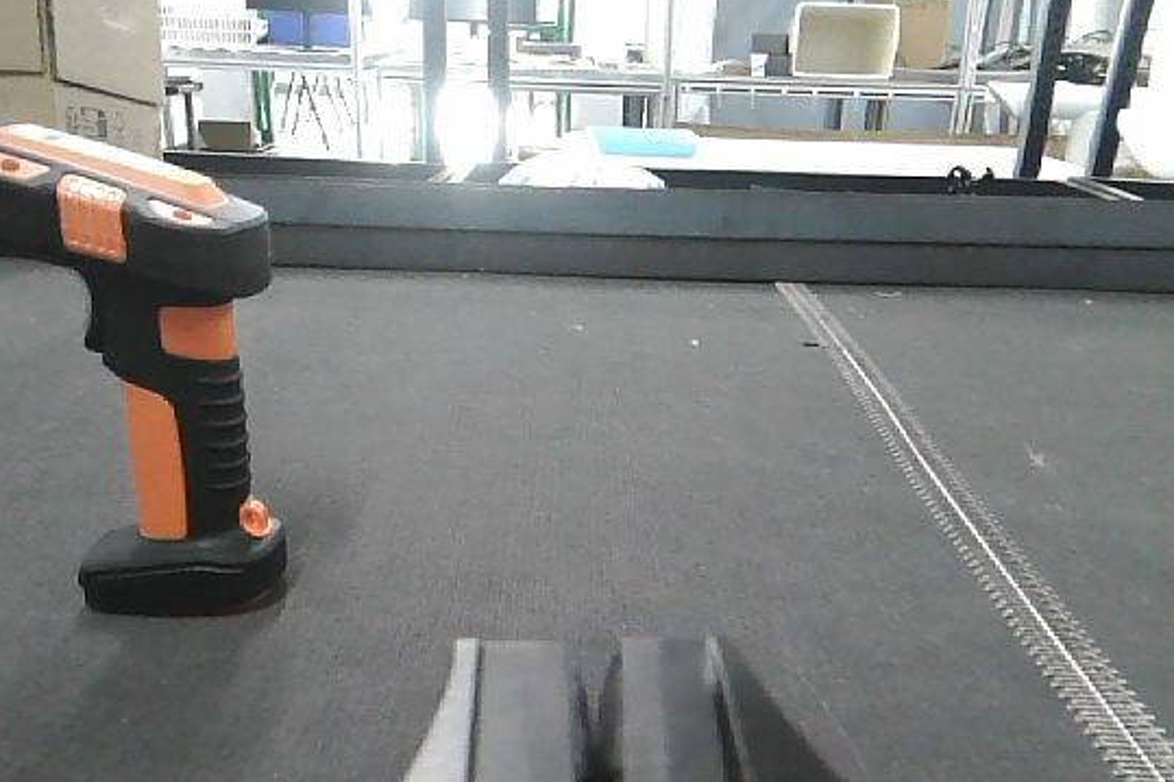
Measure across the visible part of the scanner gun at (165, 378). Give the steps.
True size ≈ 18.0 cm
Edge pixels: (88, 137), (239, 606)
Apparent size = √((239 − 88)² + (606 − 137)²) = 493 px
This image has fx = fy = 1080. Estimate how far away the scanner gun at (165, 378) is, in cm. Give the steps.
Distance from the camera = focal length × true size / apparent size = 1080 × 18.0 / 493 = 39.4 cm
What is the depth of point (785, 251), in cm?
99.9
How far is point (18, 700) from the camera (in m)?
0.368
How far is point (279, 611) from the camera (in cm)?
42.7
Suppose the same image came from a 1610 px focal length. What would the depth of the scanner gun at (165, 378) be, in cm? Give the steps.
Distance from the camera = focal length × true size / apparent size = 1610 × 18.0 / 493 = 58.8 cm
